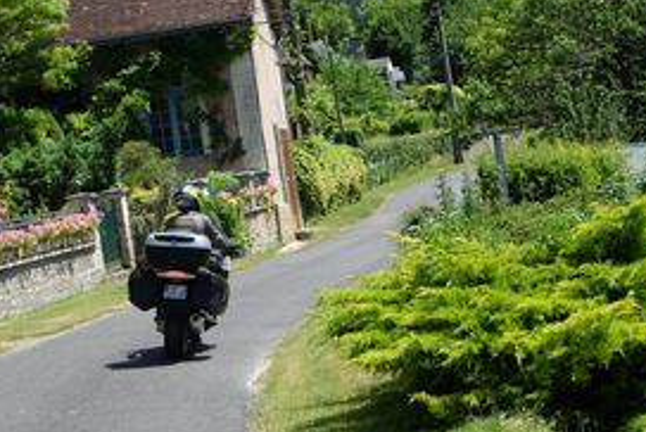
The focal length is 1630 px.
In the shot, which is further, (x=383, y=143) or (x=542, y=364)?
(x=383, y=143)

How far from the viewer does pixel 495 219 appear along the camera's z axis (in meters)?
18.0

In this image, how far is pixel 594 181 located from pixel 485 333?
1185cm

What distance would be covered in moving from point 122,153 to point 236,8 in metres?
5.66

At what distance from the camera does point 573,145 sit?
2406 cm

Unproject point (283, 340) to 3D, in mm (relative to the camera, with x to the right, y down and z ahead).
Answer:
(-419, 1332, 17376)

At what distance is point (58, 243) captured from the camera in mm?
27974

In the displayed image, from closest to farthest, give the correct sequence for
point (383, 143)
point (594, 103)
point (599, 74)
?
point (594, 103), point (599, 74), point (383, 143)

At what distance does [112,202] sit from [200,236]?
14.5 m

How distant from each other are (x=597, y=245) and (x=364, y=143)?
178 ft

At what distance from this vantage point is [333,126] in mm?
63315

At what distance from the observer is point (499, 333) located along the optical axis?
35.3 ft

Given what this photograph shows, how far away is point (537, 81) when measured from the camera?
35523 mm

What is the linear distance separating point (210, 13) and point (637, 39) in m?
10.9

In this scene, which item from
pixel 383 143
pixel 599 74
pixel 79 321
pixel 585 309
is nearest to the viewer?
pixel 585 309

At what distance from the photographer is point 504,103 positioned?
120 ft

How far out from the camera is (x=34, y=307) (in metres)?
26.4

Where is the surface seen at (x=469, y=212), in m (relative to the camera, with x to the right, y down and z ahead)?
(1.80, -0.04, 20.15)

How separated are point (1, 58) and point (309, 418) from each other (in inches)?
1079

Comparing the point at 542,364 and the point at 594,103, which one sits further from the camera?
the point at 594,103

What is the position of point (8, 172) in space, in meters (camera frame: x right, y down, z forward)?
(-7.17, -1.00, 36.95)

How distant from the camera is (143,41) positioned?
4086 cm

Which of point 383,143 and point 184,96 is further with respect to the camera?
point 383,143
